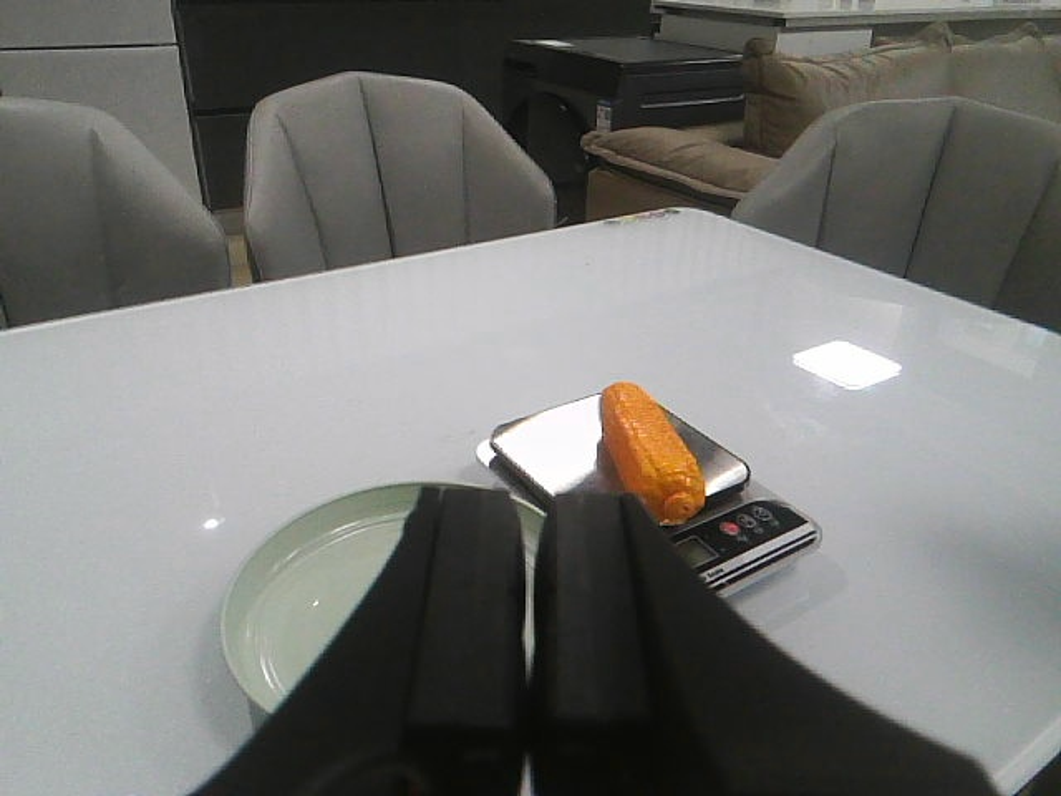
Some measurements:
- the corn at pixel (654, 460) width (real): 4.3 cm
